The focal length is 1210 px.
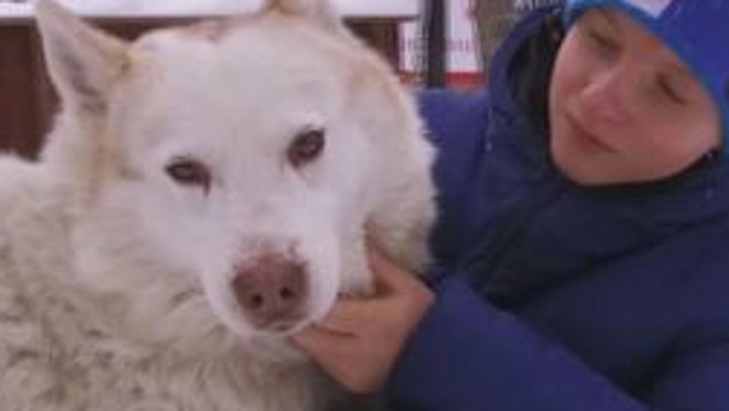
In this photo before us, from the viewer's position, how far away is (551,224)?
182 cm

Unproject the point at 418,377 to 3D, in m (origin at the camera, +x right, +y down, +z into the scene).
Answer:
(0.08, 0.24, 1.69)

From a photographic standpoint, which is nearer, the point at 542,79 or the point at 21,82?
the point at 542,79

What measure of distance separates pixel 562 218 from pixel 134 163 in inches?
26.2

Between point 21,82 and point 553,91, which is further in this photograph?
point 21,82

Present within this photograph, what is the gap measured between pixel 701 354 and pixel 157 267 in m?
0.84

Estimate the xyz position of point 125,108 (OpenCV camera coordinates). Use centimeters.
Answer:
(-37, -15, 193)

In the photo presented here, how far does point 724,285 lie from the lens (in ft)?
5.55

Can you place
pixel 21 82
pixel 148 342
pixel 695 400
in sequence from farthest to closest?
pixel 21 82, pixel 148 342, pixel 695 400

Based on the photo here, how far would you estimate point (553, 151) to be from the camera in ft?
6.02

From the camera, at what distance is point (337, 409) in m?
2.02

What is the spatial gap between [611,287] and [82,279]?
830mm

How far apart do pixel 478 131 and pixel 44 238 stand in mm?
791

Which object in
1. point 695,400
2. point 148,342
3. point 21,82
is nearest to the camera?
point 695,400

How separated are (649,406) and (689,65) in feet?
1.57

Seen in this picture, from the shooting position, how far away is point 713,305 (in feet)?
5.52

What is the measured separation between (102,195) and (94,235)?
7 cm

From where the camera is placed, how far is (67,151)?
2040 millimetres

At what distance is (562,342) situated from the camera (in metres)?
1.79

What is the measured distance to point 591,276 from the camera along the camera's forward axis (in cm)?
181

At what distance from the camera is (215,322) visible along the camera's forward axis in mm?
1910

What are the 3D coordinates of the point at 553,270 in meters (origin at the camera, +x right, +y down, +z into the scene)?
(0.29, 0.10, 1.84)

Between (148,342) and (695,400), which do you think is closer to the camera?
(695,400)
